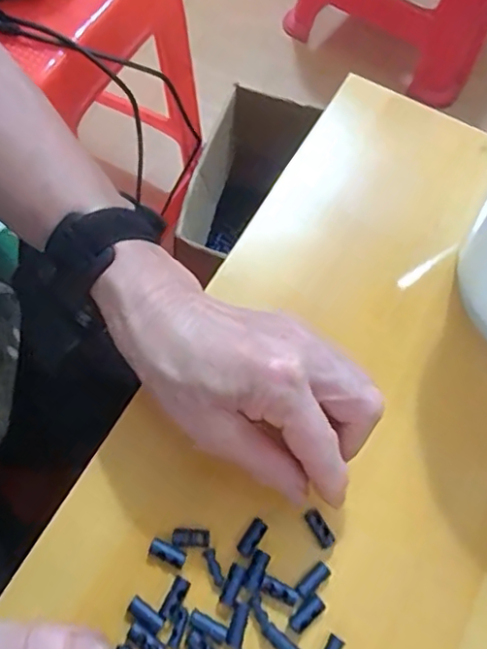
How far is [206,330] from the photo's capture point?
0.264 metres

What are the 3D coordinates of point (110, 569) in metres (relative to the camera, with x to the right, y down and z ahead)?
(-0.066, 0.118, 0.291)

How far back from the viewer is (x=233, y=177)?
84.9cm

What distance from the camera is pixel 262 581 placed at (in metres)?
0.294

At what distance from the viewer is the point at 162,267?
29.3 centimetres

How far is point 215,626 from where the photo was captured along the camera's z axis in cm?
28.6

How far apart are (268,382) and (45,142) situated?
173 millimetres

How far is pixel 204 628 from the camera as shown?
0.932 feet

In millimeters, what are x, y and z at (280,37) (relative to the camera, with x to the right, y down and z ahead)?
(74, -574, 1104)

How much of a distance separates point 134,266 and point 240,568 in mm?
154

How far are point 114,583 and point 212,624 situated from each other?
50mm

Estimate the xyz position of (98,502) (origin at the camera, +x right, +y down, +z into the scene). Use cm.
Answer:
(-7.5, 9.0, 30.1)

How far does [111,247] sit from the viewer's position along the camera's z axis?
277 millimetres

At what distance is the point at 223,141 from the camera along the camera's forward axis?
817mm

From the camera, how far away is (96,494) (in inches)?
11.89

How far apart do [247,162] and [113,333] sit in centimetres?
60.7

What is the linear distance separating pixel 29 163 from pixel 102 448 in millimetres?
154
